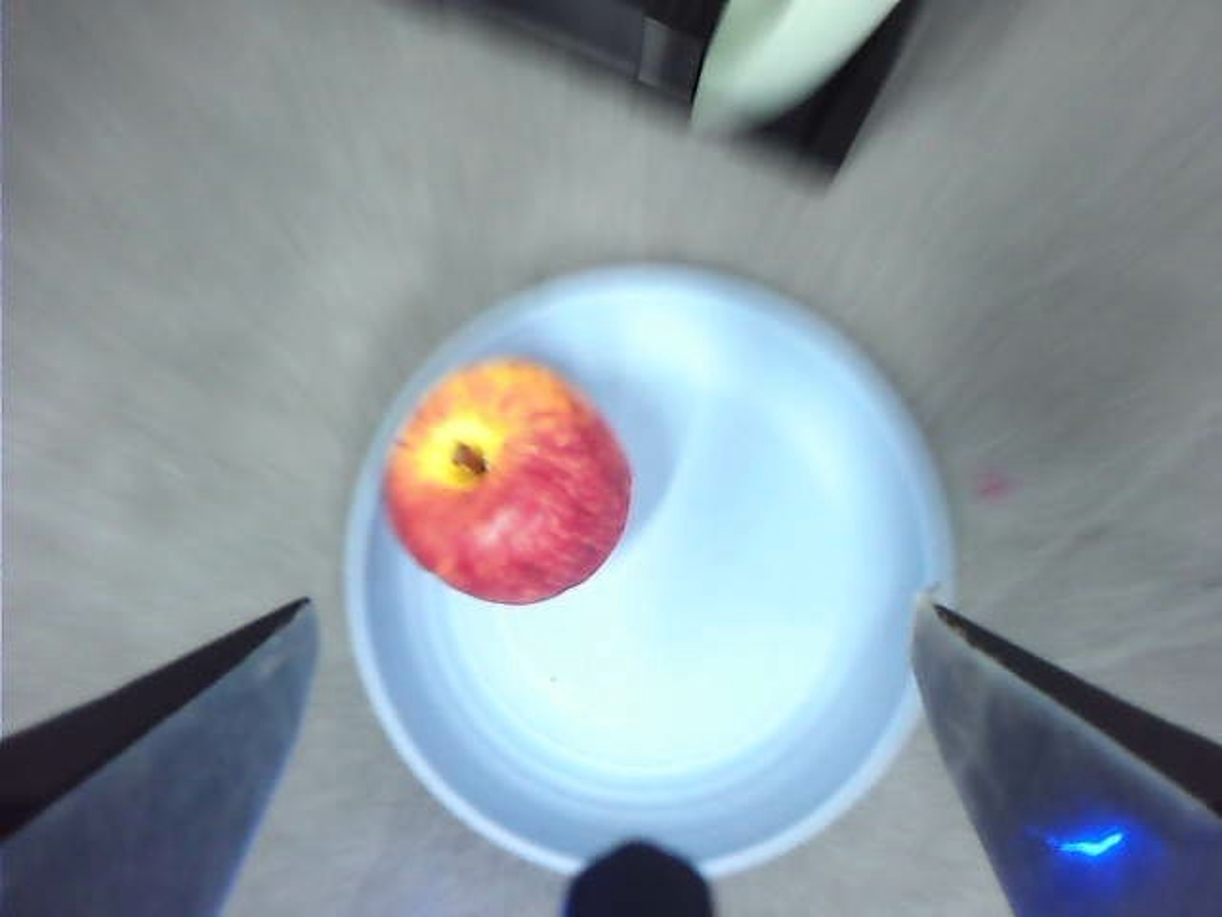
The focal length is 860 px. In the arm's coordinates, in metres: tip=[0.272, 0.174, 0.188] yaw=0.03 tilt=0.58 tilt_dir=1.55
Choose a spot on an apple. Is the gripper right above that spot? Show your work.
Apple: at (506, 491)
Going straight down, the gripper lands at: (604, 628)
Gap right in the image ≈ -0.030 m
Gap up in the image ≈ 0.039 m
Image right, in the arm's axes = (cos(yaw), sin(yaw)) = (cos(0.03), sin(0.03)) = (1.000, 0.030)
Image up, in the arm's axes = (-sin(yaw), cos(yaw)) = (-0.030, 1.000)
Move = gap right · image right + gap up · image up = -0.030 · (1.000, 0.030) + 0.039 · (-0.030, 1.000) = (-0.031, 0.038) m
Target = tip + move = (0.272, 0.174) + (-0.031, 0.038) = (0.241, 0.212) m
Distance to move = √((-0.031)² + 0.038²) = 0.049 m
Lined up (within 0.02 m)? 0.049 ≥ 0.02, so no
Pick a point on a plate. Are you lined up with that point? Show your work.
Plate: at (707, 698)
Going straight down, the gripper lands at: (604, 628)
Gap right in the image ≈ 0.037 m
Gap up in the image ≈ -0.024 m
Image right, in the arm's axes = (cos(yaw), sin(yaw)) = (cos(0.03), sin(0.03)) = (1.000, 0.030)
Image up, in the arm's axes = (-sin(yaw), cos(yaw)) = (-0.030, 1.000)
Move = gap right · image right + gap up · image up = 0.037 · (1.000, 0.030) + (-0.024) · (-0.030, 1.000) = (0.038, -0.023) m
Target = tip + move = (0.272, 0.174) + (0.038, -0.023) = (0.310, 0.151) m
Distance to move = √(0.038² + (-0.023)²) = 0.044 m
Lined up (within 0.02 m)? 0.044 ≥ 0.02, so no
